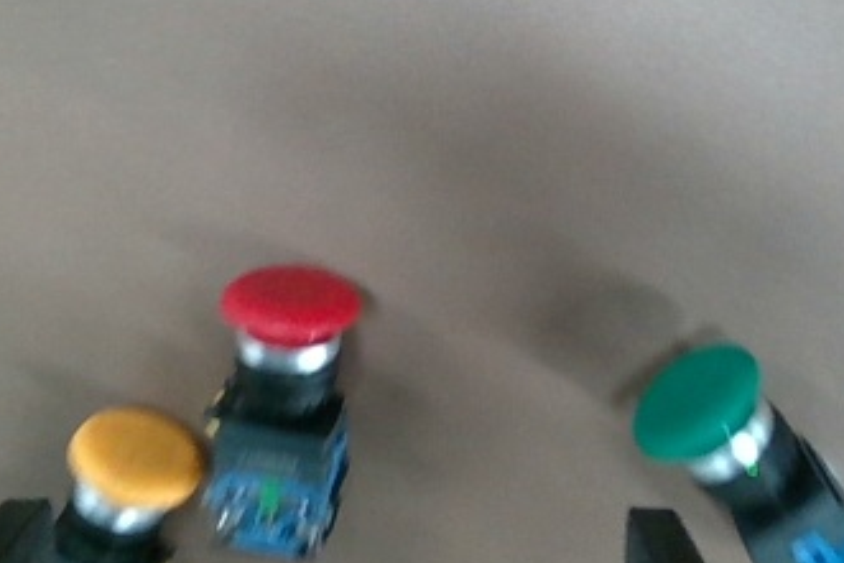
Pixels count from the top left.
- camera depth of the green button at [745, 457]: 25.6 cm
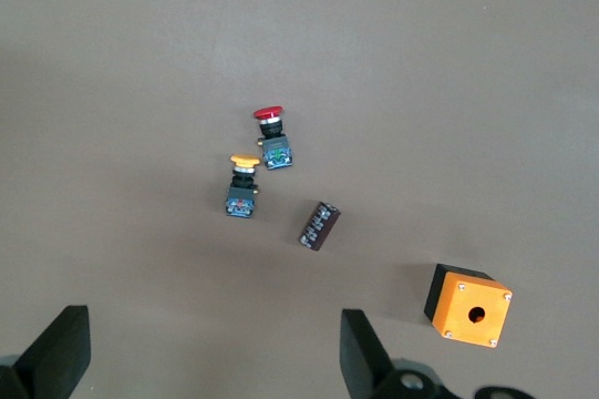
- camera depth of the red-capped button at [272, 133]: 55.6 cm
